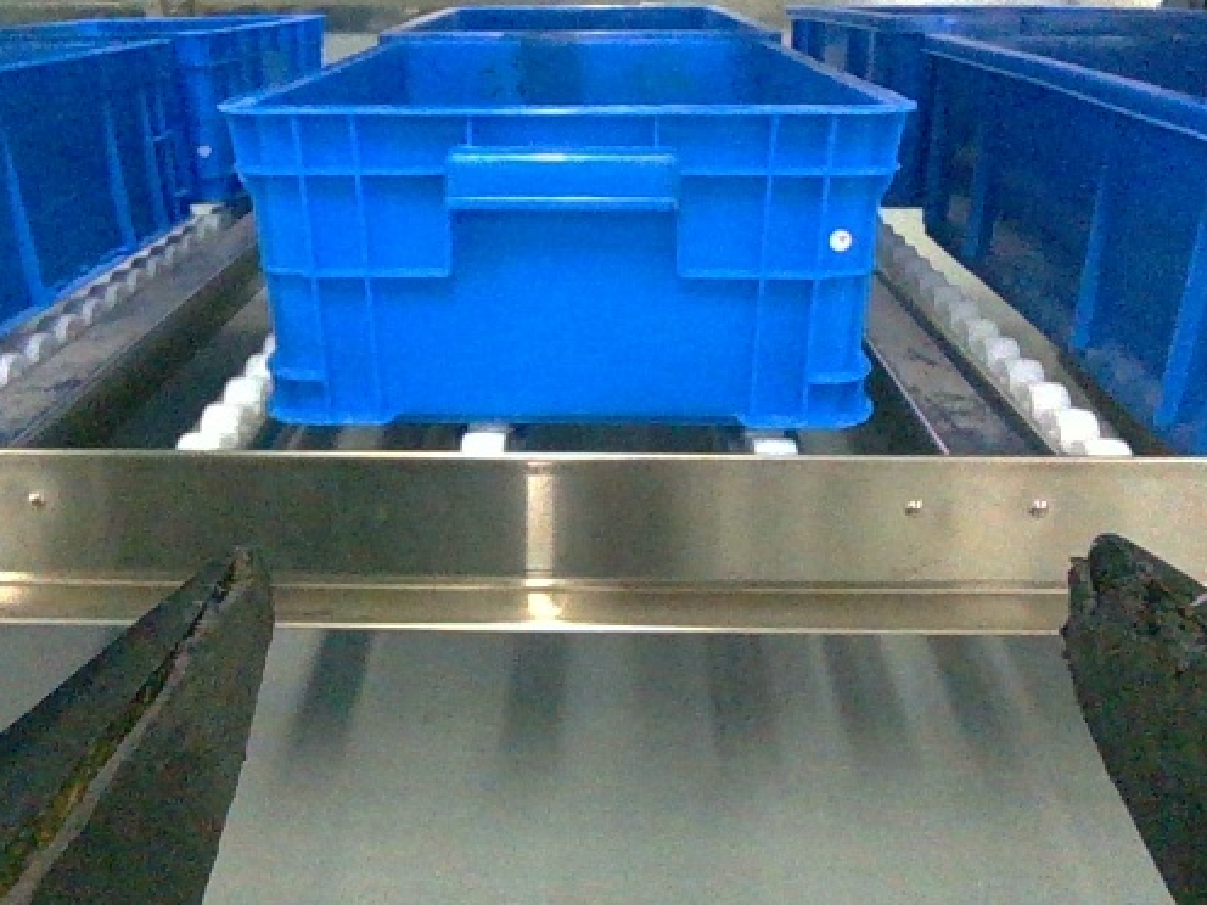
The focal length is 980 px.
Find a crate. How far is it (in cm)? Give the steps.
Position in the image: (568, 217)
Endpoints: (258, 214), (876, 220)
Apparent size = sqrt((876 - 258)^2 + (220 - 214)^2) = 618 px
Real size: about 29.4 cm
Distance from the camera = focal length * real size / apparent size = 980 * 29.4 / 618 = 46.6 cm
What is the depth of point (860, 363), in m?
0.497
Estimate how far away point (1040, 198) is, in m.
0.675
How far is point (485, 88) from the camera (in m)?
0.859
